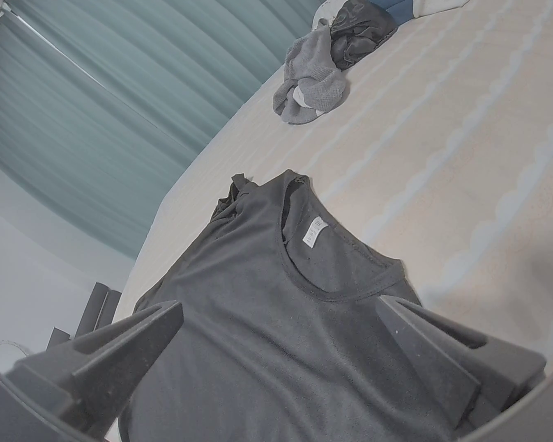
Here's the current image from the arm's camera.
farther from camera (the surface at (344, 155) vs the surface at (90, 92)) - The surface at (90, 92)
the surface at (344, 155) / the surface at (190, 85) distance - 149.9 centimetres
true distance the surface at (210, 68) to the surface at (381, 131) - 147.5 centimetres
